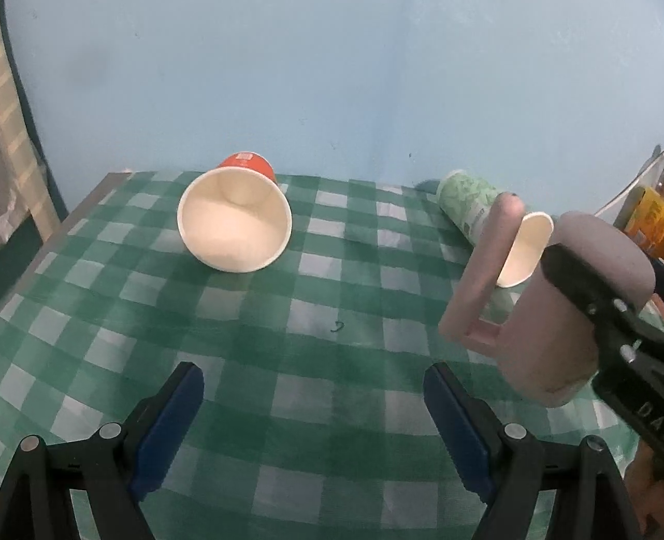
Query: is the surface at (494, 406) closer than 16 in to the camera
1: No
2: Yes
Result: 2
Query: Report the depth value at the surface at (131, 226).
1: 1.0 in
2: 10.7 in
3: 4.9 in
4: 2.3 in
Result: 2
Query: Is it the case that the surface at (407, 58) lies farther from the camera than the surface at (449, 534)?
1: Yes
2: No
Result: 1
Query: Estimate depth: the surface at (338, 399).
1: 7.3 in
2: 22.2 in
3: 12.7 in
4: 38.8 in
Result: 1
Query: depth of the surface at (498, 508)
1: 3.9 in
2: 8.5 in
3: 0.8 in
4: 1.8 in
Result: 4
